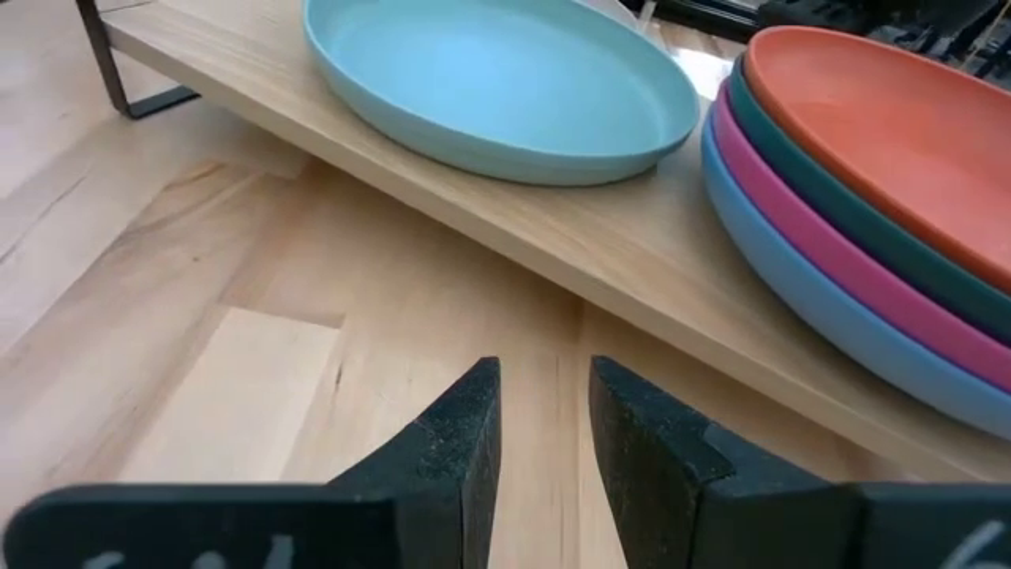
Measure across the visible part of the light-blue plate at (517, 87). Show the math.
Physical size ~ 16.5 cm
Edges: (335, 92), (694, 92)
Size in the image = 694 - 335 = 359 px
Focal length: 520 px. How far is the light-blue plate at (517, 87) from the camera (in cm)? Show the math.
Depth = focal length * physical size / size in the image = 520 * 16.5 / 359 = 23.9 cm
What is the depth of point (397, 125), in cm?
19.4
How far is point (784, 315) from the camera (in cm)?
18.3
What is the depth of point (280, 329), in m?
0.190
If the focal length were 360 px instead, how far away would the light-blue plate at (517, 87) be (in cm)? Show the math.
Depth = focal length * physical size / size in the image = 360 * 16.5 / 359 = 16.5 cm
